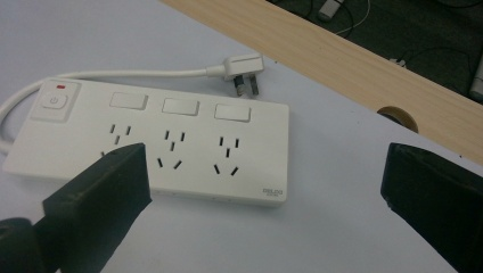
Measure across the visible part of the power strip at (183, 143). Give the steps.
Actual size ≈ 21.1 cm
Opposite edges: (23, 125), (287, 156)
Size in pixels = sqrt((287 - 23)^2 + (156 - 125)^2) = 266 px
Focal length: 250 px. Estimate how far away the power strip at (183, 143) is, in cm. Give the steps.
Distance = focal length * actual size / size in pixels = 250 * 21.1 / 266 = 19.8 cm
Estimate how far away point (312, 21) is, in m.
1.222
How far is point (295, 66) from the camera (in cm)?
29.4
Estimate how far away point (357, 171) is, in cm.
22.3
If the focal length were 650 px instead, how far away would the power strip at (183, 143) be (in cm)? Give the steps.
Distance = focal length * actual size / size in pixels = 650 * 21.1 / 266 = 51.6 cm
